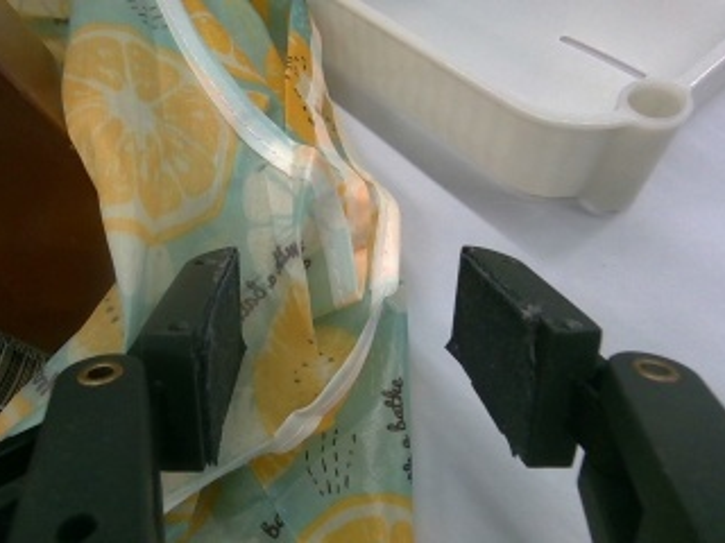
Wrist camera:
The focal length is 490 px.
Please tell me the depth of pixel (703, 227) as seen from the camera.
~15.3 cm.

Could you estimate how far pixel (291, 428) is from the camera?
~11.2 cm.

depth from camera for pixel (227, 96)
~9.4 cm.

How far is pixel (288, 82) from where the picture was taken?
~14.7 cm.

